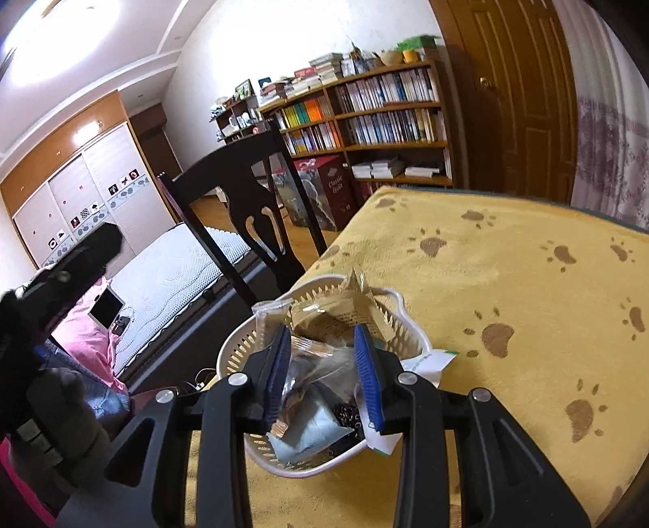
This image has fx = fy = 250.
### I want to know how far the spot at <224, 94> is from the spot at <287, 131>. Answer in metres. Just the number.
1.41

### Checking: how far is the spot at <287, 131> from my camera right now? Answer in metres. Just the number.
2.02

### the spot at <301, 159> or the spot at <224, 94> nearer to camera
spot at <301, 159>

### Give the 3D distance separating the spot at <128, 167> and the spot at <333, 166>. Answer in metres. Just the number.
3.18

### Using depth, how far is the spot at <253, 102> from the spot at <301, 159>? Answer in metres. Just the number.
1.04

### the depth at the spot at <128, 167>? Answer in metres. Just the number.
2.66

